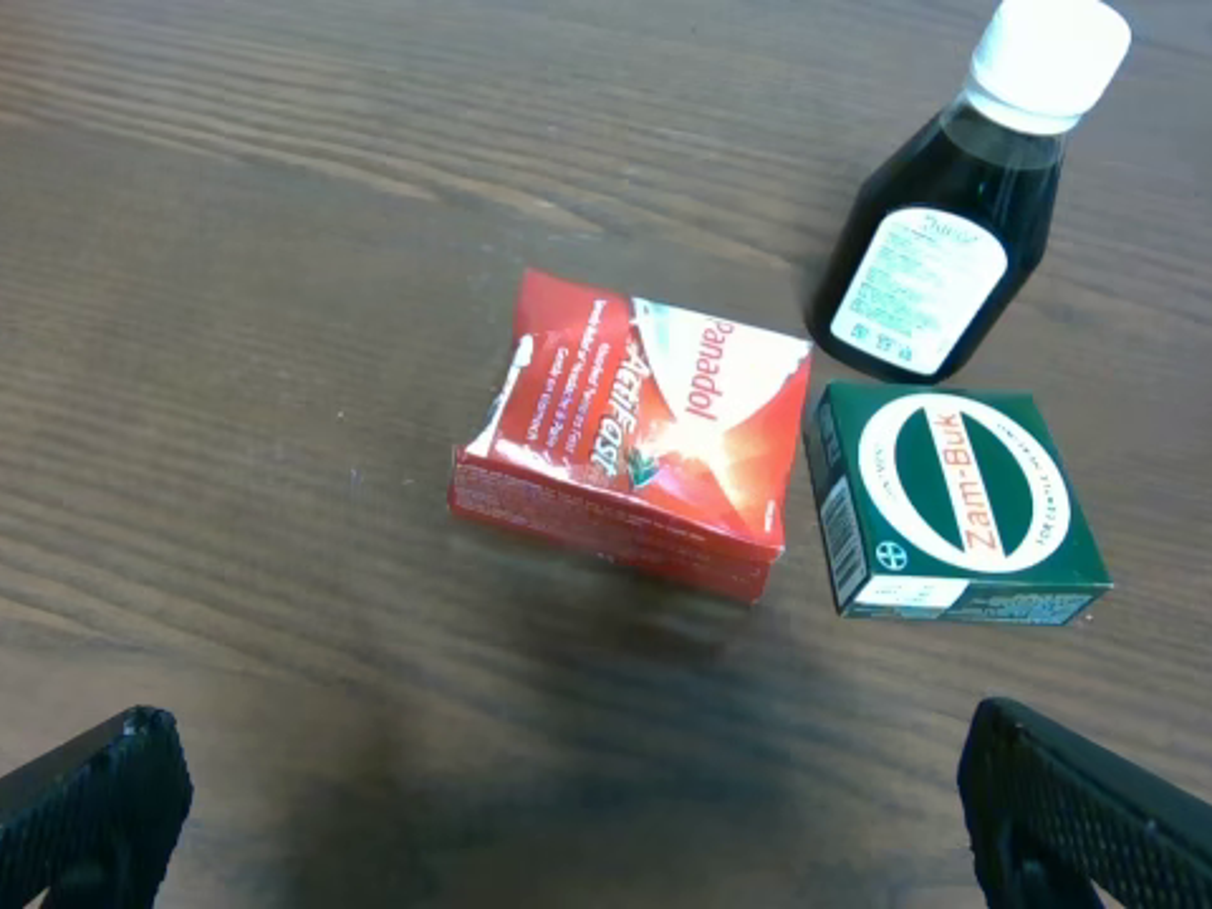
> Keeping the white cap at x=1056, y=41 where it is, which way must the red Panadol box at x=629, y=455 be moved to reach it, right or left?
right
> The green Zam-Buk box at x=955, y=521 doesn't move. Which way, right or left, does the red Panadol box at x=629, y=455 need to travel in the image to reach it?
right
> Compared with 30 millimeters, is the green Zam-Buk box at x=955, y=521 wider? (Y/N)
Y.
